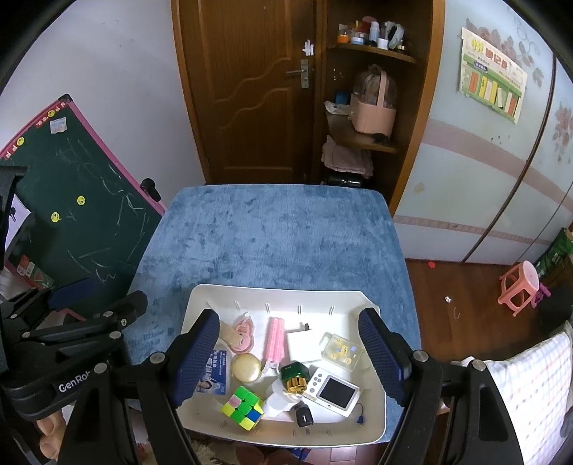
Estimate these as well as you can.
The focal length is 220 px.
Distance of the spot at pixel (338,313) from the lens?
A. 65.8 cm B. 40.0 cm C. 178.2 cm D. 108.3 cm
B
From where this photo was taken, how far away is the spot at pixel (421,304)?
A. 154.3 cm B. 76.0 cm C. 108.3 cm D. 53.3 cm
C
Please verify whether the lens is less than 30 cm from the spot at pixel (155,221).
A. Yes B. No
B
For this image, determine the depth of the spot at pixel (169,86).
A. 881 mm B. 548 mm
A
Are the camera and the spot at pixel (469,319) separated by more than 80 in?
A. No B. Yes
A
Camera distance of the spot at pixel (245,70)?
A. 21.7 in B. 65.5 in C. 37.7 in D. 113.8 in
C
